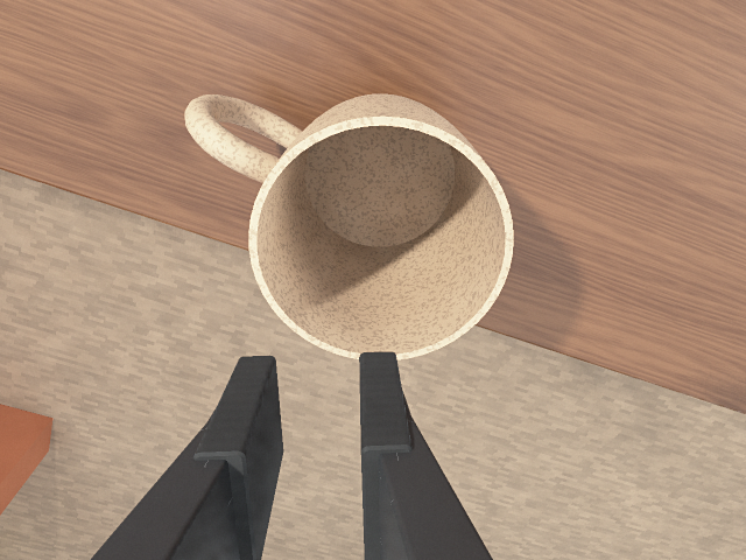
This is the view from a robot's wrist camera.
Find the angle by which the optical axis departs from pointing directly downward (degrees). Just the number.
27

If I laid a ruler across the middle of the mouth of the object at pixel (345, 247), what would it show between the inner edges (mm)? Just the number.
80

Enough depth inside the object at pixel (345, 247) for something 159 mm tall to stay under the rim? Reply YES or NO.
NO.

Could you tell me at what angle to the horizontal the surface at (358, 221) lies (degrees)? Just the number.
0

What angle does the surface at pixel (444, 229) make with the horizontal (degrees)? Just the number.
83

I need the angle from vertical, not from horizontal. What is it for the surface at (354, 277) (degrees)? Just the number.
4

